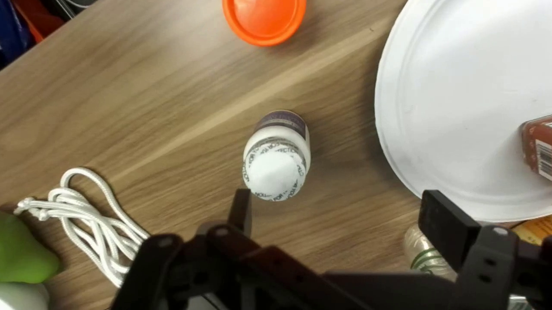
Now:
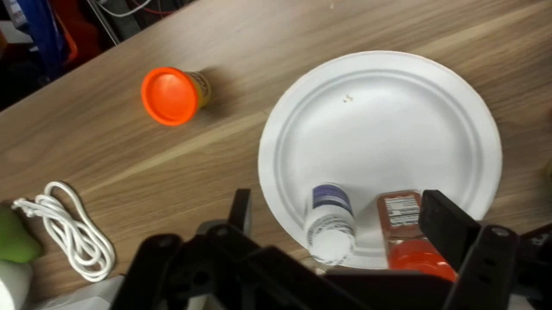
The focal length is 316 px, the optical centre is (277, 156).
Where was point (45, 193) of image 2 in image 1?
[62, 186]
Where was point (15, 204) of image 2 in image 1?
[20, 206]
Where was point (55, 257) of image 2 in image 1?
[79, 270]
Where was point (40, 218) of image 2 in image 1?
[57, 220]
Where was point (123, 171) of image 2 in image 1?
[170, 140]
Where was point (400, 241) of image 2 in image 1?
out of view
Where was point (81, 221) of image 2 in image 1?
[114, 217]
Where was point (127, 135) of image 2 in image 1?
[175, 88]
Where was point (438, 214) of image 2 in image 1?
on the gripper
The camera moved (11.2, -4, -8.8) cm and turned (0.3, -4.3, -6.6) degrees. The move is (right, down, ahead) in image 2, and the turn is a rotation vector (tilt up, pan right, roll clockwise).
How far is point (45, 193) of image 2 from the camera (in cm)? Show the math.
In image 1: (62, 186)
Lens distortion: small
Without the rotation = (62, 186) rotated by (-0.3, 4.3, 6.6) degrees = (93, 164)
Parallax in x = 93 - 45 = 48 px
Pixels from centre = 93 - 277 = -184 px
Depth = (focal length * move right - pixels from centre * move ahead) / parallax = (316 * 11.2 - (-184) * (-8.8)) / 48 = (3539.2 - 1619.2) / 48 = 1920 / 48 = 40.0 cm
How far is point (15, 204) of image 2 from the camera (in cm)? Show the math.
In image 1: (20, 206)
Lens distortion: small
Without the rotation = (20, 206) rotated by (-0.3, 4.3, 6.6) degrees = (53, 178)
Parallax in x = 53 - 15 = 38 px
Pixels from centre = 53 - 277 = -224 px
Depth = (focal length * move right - pixels from centre * move ahead) / parallax = (316 * 11.2 - (-224) * (-8.8)) / 38 = (3539.2 - 1971.2) / 38 = 1568 / 38 = 41.3 cm
